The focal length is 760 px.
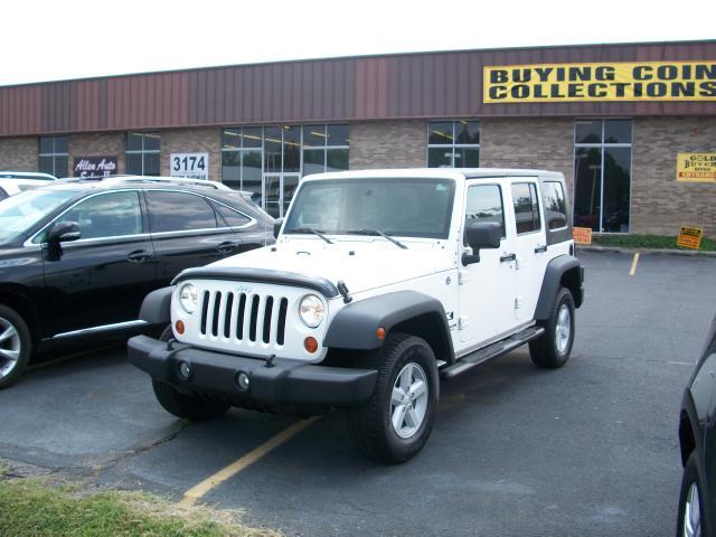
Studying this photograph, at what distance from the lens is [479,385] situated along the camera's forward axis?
22.6 ft

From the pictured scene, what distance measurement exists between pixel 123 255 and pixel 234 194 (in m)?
1.83

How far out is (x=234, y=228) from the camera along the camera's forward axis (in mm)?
8336

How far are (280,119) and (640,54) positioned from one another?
409 inches

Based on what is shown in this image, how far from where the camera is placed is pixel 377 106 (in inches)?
871

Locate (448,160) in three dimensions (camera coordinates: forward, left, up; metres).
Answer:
(21.98, -2.60, 3.11)

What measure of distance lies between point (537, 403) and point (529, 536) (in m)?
2.54

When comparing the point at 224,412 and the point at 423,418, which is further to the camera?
the point at 224,412

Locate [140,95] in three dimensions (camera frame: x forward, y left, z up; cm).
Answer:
(2534, 723, 575)

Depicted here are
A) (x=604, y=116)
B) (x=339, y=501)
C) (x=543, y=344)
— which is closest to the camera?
(x=339, y=501)

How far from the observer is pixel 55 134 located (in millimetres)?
27734

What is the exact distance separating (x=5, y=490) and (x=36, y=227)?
3.17 metres

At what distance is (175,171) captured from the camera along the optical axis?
25.4 metres

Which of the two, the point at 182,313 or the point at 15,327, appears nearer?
the point at 182,313

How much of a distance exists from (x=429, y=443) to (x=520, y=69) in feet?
56.4

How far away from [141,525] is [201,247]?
441 cm

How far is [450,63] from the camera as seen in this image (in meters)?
21.3

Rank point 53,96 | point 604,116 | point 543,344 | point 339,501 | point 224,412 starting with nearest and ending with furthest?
point 339,501 < point 224,412 < point 543,344 < point 604,116 < point 53,96

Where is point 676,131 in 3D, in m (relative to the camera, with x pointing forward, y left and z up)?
(20.03, -8.36, 3.60)

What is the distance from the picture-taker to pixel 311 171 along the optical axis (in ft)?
78.0

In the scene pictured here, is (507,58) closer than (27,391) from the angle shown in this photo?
No

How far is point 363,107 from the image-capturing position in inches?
877

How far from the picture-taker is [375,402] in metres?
4.49
